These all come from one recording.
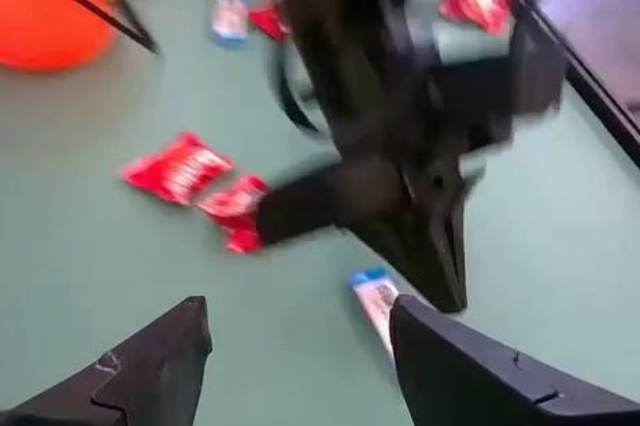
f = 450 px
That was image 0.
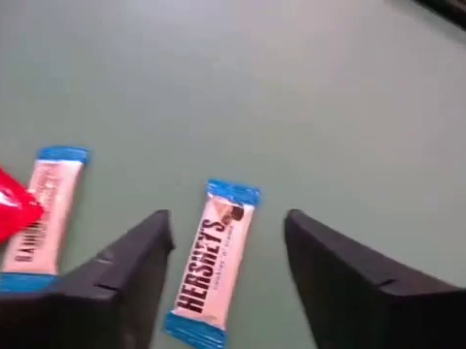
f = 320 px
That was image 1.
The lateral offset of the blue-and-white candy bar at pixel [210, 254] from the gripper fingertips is 7 mm left.
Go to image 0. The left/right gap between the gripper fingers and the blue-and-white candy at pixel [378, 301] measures 74 mm right.
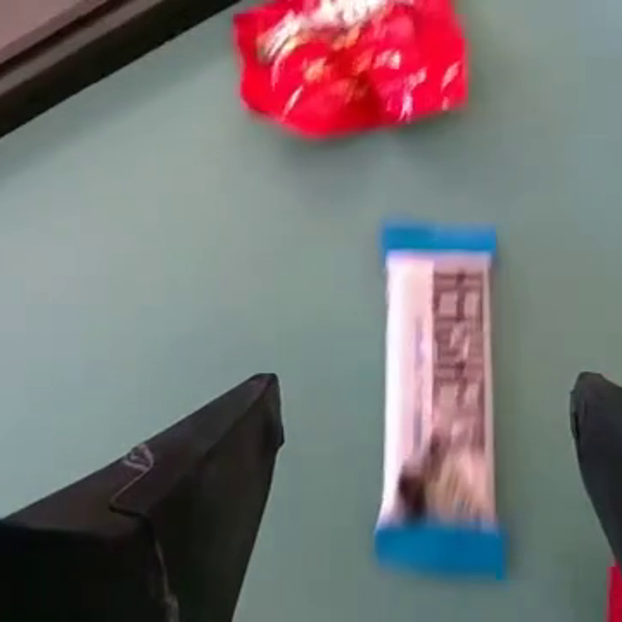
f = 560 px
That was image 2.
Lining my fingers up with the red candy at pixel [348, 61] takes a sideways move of 22 mm left.
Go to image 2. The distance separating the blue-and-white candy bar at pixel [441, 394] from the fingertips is 55 mm.
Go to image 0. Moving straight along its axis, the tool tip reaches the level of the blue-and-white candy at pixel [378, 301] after 204 mm.
